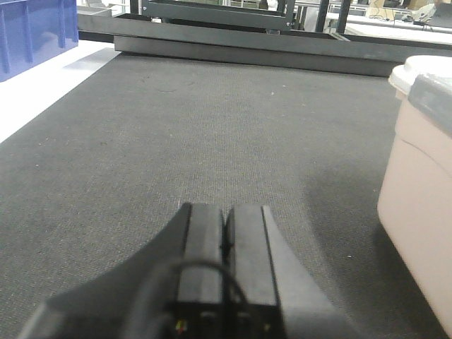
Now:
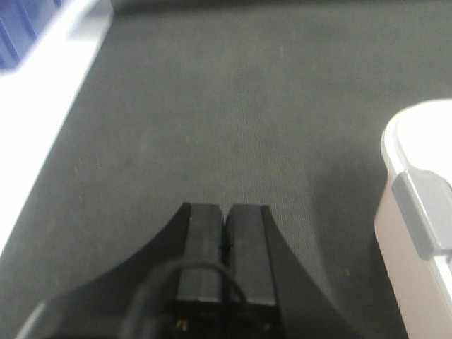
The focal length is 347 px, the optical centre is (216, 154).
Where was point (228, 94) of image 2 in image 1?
[218, 113]
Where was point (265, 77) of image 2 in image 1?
[256, 106]
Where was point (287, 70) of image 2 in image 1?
[278, 105]
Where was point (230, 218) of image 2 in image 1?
on the gripper
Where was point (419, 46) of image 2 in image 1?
hidden
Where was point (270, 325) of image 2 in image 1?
on the gripper
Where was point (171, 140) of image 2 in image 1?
[153, 136]
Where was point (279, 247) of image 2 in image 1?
on the gripper
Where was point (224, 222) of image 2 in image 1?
on the gripper
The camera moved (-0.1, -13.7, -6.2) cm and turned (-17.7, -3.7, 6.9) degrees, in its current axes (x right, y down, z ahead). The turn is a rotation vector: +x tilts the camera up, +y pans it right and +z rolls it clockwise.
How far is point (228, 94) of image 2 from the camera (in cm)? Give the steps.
Match in image 1: (218, 113)
Lens distortion: small
With the camera's turn undone = (218, 113) rotated by (17.7, 3.7, -6.9) degrees = (229, -5)
Shift in y = -5 − 94 = -99 px
Pixels from centre = -5 − 154 = -159 px
Depth = (focal length × move down − pixels from centre × move ahead) / shift = (347 × (-13.7) − (-159) × (-6.2)) / (-99) = (-4753.9 − 985.8) / (-99) = -5739.7 / (-99) = 58.0 cm
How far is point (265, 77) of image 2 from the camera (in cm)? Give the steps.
Match in image 1: (256, 106)
Lens distortion: small
With the camera's turn undone = (256, 106) rotated by (17.7, 3.7, -6.9) degrees = (271, -20)
Shift in y = -20 − 77 = -97 px
Pixels from centre = -20 − 154 = -174 px
Depth = (focal length × move down − pixels from centre × move ahead) / shift = (347 × (-13.7) − (-174) × (-6.2)) / (-97) = (-4753.9 − 1078.8) / (-97) = -5832.7 / (-97) = 60.1 cm
